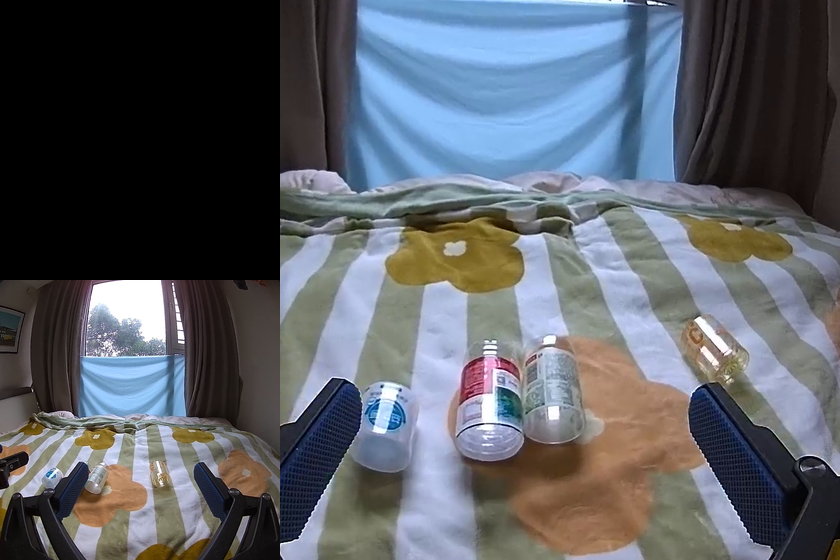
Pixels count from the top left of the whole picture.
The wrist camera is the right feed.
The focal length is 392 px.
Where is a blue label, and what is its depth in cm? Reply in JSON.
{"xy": [392, 424], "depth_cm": 31.5}
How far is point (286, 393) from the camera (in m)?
0.39
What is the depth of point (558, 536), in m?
0.28
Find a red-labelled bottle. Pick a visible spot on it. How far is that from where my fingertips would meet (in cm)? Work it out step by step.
Where the fingertips would meet: at (526, 375), depth ≈ 13.1 cm
Red-labelled bottle: at (489, 400), depth ≈ 34.5 cm
Forward = object depth − fingertip depth = 34.5 − 13.1 = 21.4 cm
Right of the fingertips ≈ -3.4 cm
Down from the fingertips ≈ 8.3 cm
Total distance = √(forward² + right² + down²) = √(21.4² + (-3.4)² + 8.3²) = 23.2 cm
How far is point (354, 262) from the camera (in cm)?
63.6
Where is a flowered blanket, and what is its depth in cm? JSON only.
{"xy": [590, 518], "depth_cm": 29.3}
